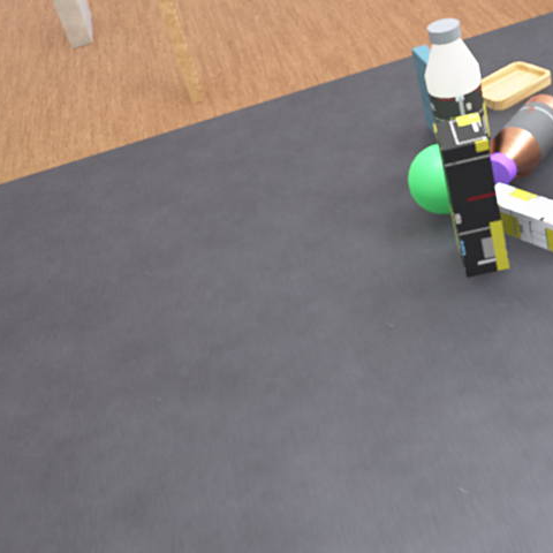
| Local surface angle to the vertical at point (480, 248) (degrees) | 0 |
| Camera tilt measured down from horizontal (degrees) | 33 |
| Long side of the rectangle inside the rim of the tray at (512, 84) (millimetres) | 73 |
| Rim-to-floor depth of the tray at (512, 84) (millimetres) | 8 |
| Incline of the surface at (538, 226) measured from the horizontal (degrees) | 89 |
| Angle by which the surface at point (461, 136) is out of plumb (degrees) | 90 |
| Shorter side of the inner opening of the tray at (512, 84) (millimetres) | 52 |
